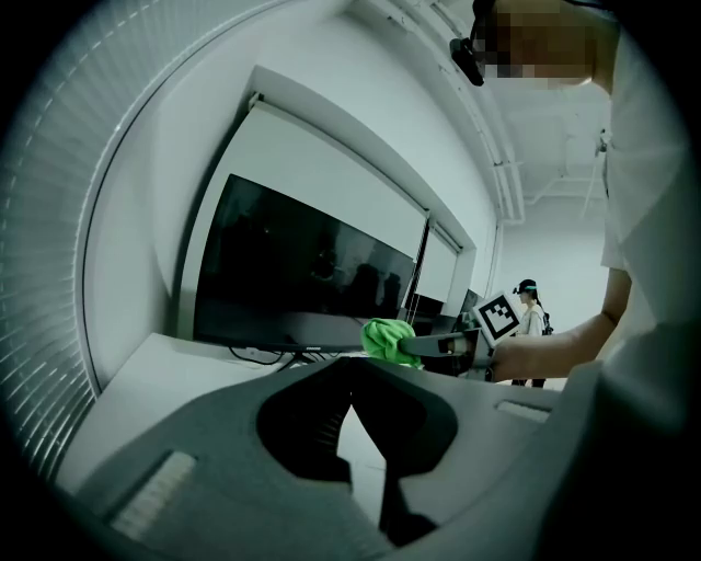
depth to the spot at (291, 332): 16.0 in
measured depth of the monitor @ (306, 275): 15.5 in
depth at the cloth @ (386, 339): 10.7 in
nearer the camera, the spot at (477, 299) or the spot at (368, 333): the spot at (368, 333)
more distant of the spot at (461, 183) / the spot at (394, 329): the spot at (461, 183)
